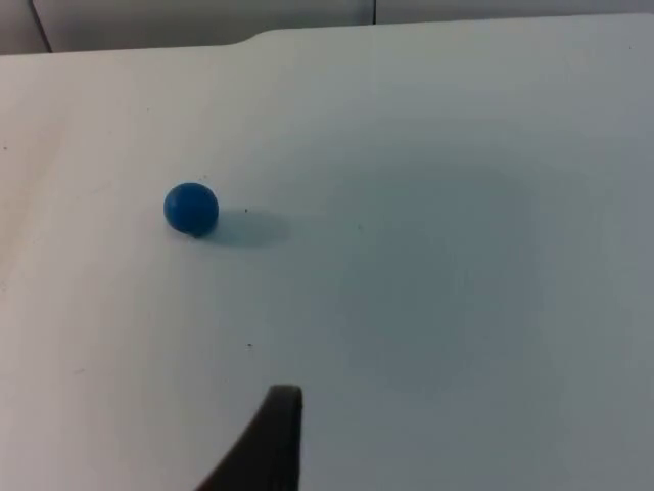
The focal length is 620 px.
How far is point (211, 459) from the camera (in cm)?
39.0
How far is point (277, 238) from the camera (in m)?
0.516
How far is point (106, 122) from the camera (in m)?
0.631
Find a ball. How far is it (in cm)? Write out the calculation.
Pixel: (192, 210)
Opposite edges: (164, 210), (219, 210)
Size in the image = 219 - 164 = 55 px
Physical size ≈ 4.3 cm
Depth = focal length · physical size / size in the image = 620 · 4.3 / 55 = 48.5 cm
